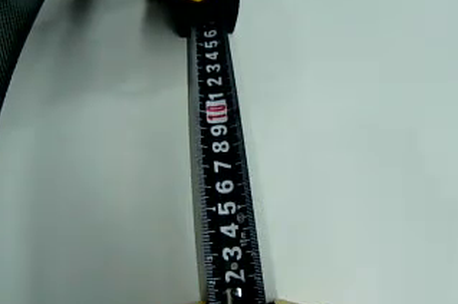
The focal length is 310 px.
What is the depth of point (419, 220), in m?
0.14
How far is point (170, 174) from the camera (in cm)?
15.1
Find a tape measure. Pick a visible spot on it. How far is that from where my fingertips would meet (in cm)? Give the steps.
Where the fingertips would meet: at (238, 300), depth ≈ 12.5 cm
Tape measure: at (229, 248), depth ≈ 12.3 cm
Ahead = object depth - fingertip depth = 12.3 - 12.5 = -0.2 cm
Right of the fingertips ≈ -0.4 cm
Down from the fingertips ≈ -2.5 cm
Total distance = √(ahead² + right² + down²) = √((-0.2)² + (-0.4)² + (-2.5)²) = 2.5 cm
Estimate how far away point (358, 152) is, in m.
0.15
